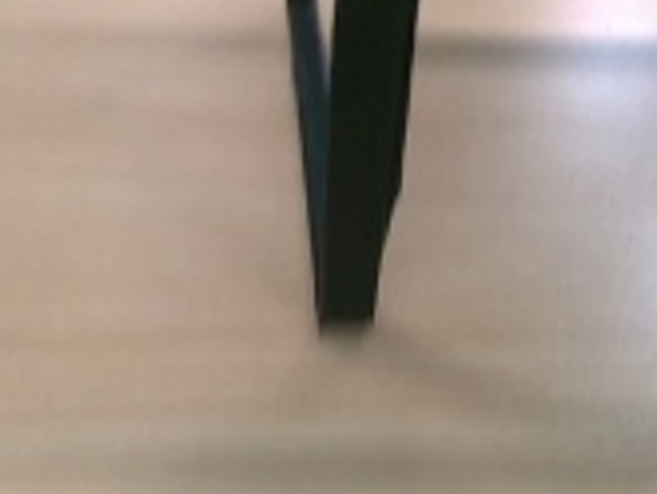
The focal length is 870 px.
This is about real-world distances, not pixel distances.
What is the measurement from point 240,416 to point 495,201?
10.8 centimetres

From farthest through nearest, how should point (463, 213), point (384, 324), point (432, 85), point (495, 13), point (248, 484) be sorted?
point (495, 13) → point (432, 85) → point (463, 213) → point (384, 324) → point (248, 484)

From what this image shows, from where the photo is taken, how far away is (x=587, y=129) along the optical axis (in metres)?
0.290

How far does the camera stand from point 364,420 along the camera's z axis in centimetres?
18.5

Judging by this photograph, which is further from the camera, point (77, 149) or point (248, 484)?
point (77, 149)

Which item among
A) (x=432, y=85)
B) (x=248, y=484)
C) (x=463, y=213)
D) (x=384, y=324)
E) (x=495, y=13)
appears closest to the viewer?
(x=248, y=484)

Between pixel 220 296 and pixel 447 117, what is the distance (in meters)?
0.119

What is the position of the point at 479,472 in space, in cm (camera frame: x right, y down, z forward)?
(3.0, 4.4, 17.7)

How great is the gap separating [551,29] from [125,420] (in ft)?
0.833

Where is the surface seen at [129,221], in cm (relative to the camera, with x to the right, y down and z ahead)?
(-5.4, -0.7, 23.3)

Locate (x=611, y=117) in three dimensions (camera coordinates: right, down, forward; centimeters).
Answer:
(9.6, -4.5, 29.8)

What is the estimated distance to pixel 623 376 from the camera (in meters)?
0.201

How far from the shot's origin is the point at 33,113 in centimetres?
27.4

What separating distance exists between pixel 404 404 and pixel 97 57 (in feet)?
0.613

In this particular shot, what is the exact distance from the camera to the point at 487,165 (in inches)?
10.58

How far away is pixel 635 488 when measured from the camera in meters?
0.177

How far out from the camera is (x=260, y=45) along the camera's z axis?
32.5 centimetres

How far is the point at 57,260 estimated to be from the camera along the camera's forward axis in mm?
217

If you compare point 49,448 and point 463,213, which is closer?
point 49,448

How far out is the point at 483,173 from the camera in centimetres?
26.4

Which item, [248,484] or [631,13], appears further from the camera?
[631,13]

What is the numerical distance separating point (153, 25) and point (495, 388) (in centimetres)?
21.2

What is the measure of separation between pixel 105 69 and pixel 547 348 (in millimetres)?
183
